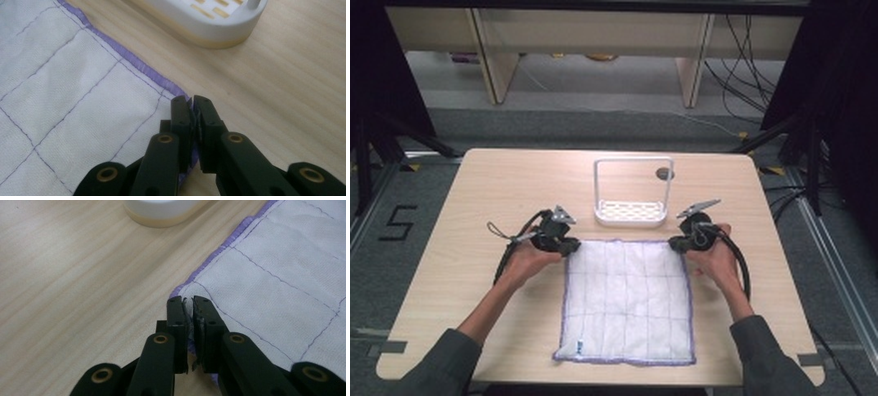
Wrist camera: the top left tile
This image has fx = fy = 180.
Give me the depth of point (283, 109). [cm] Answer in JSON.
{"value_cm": 11.8}
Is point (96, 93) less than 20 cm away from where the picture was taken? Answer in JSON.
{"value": true}
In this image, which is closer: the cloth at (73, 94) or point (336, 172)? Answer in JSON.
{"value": "point (336, 172)"}
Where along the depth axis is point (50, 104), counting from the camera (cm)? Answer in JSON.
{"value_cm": 12.7}
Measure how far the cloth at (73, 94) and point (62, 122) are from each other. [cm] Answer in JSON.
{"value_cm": 2.2}
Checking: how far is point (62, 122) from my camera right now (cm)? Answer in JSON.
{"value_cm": 12.2}
